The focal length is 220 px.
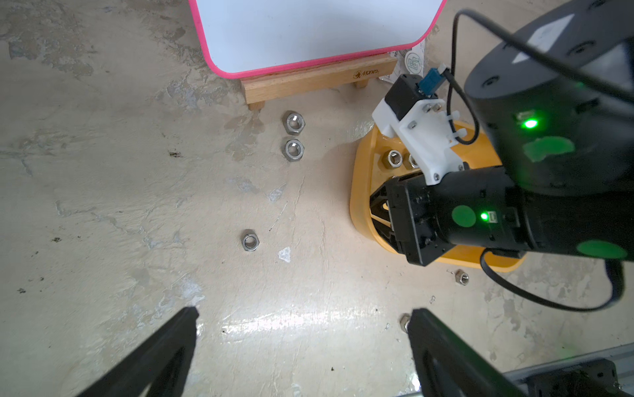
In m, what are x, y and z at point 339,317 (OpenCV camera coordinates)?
(0.040, 0.147, 0.281)

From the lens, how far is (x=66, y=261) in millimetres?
218

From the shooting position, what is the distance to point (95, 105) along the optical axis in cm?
23.8

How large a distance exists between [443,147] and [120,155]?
12.70 inches

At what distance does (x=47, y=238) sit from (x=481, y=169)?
38.8cm

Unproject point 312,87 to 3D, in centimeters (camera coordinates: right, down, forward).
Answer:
(0.5, -11.1, 24.8)

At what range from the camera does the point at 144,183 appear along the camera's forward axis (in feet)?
0.795

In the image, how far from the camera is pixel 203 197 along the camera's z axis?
0.256 meters

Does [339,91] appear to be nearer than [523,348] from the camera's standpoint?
Yes

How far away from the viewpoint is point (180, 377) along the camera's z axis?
83 mm

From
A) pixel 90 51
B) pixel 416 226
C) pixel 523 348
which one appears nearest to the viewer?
pixel 416 226

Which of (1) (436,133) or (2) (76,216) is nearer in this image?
(1) (436,133)

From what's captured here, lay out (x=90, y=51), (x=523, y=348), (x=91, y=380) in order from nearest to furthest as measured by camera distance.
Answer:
(x=91, y=380)
(x=90, y=51)
(x=523, y=348)

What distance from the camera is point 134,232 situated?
9.27 inches

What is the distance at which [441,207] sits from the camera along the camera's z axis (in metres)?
0.174

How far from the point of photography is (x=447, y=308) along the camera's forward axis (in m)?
0.322

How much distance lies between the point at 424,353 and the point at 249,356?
0.741 ft

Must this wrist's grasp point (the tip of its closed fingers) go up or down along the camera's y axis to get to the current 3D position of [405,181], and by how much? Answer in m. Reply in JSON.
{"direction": "up", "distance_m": 0.060}

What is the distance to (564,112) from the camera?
3.08 inches

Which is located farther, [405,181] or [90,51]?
[90,51]

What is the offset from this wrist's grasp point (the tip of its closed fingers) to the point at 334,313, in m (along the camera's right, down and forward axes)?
(0.034, 0.092, 0.184)

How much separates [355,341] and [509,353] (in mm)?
264

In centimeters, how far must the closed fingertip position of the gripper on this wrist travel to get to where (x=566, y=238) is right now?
13.4

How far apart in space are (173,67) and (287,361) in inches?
13.75

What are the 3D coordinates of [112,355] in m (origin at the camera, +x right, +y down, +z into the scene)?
(-0.193, 0.150, 0.219)

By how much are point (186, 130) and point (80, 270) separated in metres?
0.168

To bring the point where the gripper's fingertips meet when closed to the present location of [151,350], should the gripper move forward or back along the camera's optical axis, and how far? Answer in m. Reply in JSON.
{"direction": "back", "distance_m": 0.025}
